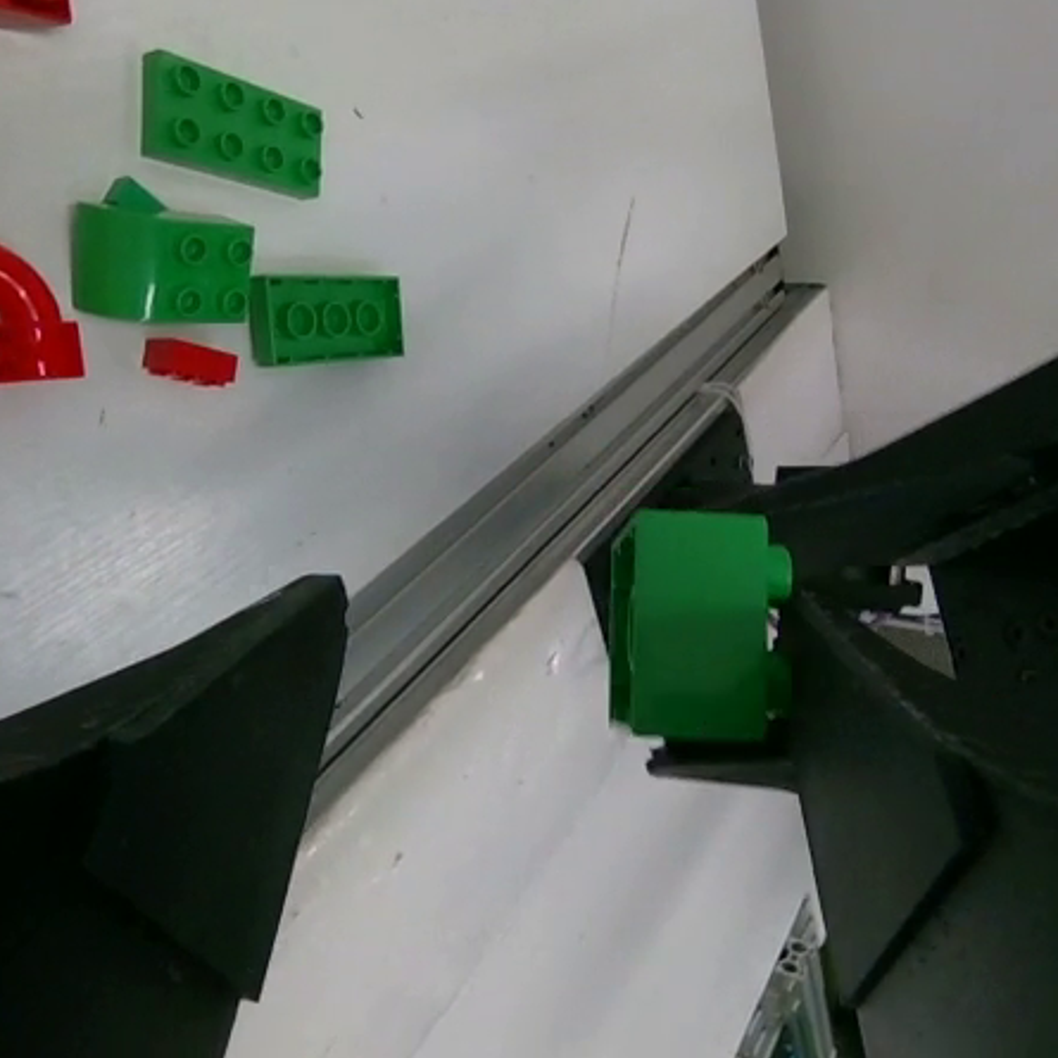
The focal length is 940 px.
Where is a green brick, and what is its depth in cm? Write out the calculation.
Pixel: (215, 122)
Edge pixels: (144, 100), (320, 149)
Apparent size = sqrt((320 - 144)**2 + (149 - 100)**2) = 183 px
Real size ~ 6.3 cm
Depth = focal length * real size / apparent size = 940 * 6.3 / 183 = 32.4 cm
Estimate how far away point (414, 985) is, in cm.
42.0
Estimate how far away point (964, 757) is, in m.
0.08
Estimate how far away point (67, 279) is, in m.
0.28
